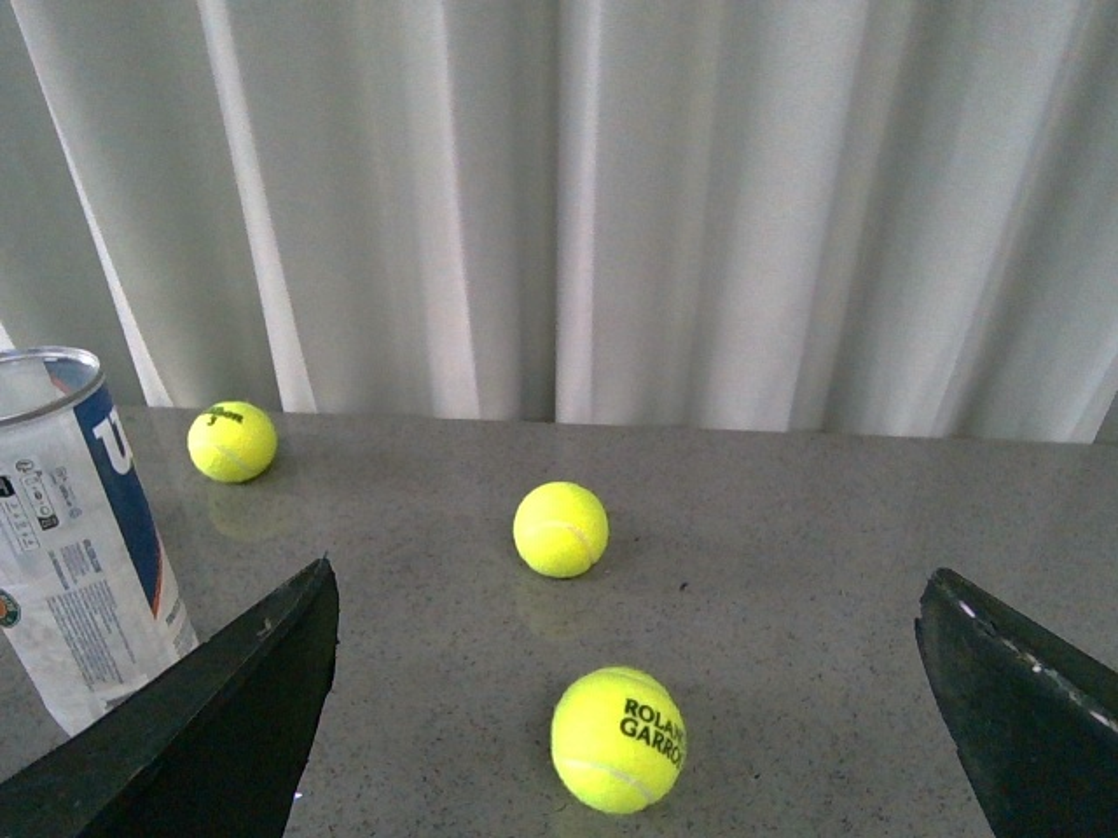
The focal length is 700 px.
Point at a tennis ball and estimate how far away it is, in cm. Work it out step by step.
Position in the image: (619, 737)
Opposite edges: (552, 740), (685, 740)
Apparent span = 685 - 552 = 133 px
Physical span ~ 6.6 cm
Depth = focal length * physical span / apparent span = 700 * 6.6 / 133 = 34.7 cm
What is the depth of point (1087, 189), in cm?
59.2
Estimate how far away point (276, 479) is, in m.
0.615
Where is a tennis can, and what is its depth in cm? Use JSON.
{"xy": [95, 620], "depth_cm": 32.3}
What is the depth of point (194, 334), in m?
0.698
